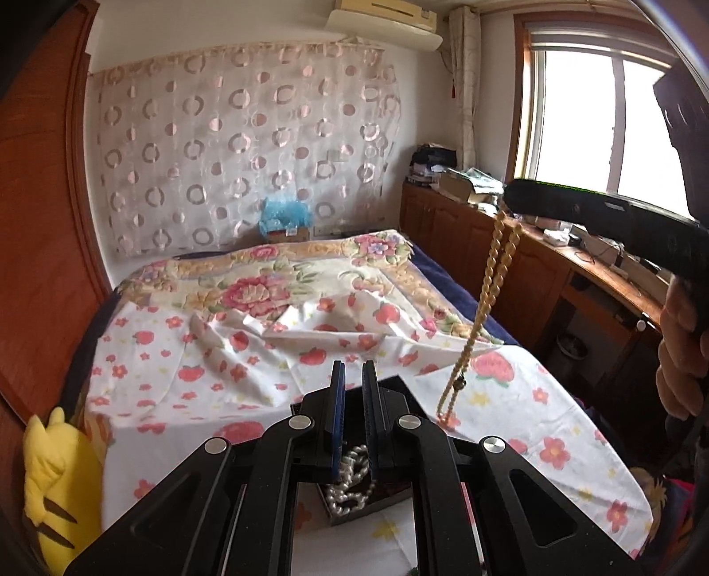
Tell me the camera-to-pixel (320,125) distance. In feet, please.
5.3 feet
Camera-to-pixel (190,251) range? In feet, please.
5.7 feet
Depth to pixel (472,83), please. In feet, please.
4.6 feet
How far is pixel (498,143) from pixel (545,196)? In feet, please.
6.8 feet
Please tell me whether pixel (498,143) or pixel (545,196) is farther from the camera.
Pixel (498,143)
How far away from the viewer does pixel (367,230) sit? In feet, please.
7.0 feet
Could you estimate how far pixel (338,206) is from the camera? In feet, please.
6.5 feet
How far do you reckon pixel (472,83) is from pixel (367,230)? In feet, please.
4.9 feet
